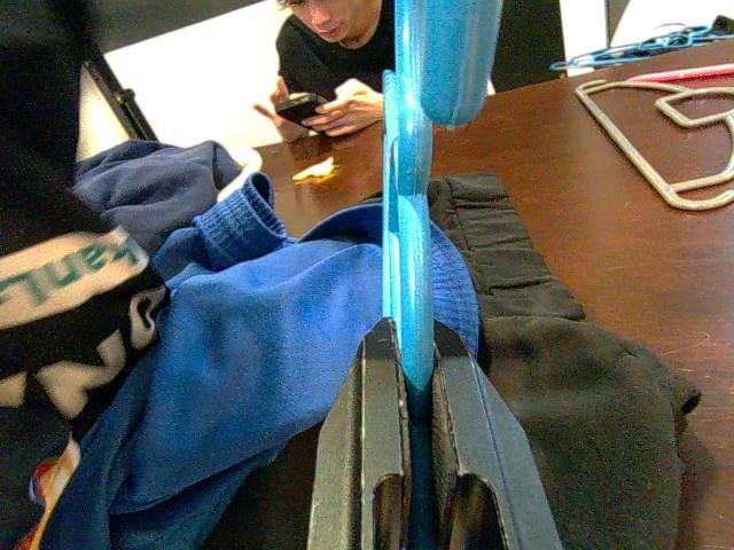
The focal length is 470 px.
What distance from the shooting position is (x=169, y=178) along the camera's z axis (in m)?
0.36

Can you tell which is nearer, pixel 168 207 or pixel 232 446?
pixel 232 446

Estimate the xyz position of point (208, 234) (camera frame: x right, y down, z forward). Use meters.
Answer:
(-0.093, -0.021, 0.278)

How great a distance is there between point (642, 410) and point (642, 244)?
149mm

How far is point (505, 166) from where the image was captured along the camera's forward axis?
0.43 meters

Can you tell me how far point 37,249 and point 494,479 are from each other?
139mm

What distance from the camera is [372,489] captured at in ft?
0.21

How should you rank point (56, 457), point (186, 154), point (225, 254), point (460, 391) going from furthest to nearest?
1. point (186, 154)
2. point (225, 254)
3. point (56, 457)
4. point (460, 391)

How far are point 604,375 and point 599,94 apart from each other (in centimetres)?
43.6

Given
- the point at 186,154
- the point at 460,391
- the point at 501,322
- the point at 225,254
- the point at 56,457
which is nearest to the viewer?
the point at 460,391

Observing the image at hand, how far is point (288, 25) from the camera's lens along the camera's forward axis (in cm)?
93.5

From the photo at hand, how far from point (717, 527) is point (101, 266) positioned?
0.692ft

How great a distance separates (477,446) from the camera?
69 millimetres

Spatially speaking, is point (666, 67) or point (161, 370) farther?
point (666, 67)

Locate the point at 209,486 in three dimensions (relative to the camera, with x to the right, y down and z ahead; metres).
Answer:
(-0.060, 0.083, 0.180)

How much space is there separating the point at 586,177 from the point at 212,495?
0.33 m

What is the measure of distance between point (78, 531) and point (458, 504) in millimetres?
150

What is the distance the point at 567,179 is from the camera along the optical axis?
1.206 ft

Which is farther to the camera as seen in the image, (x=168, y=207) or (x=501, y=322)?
(x=168, y=207)

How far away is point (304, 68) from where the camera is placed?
92.8 cm

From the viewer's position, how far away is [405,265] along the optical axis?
3.49 inches

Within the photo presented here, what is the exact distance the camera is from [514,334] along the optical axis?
198 millimetres

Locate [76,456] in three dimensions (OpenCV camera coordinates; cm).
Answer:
(-9.6, 6.2, 15.7)
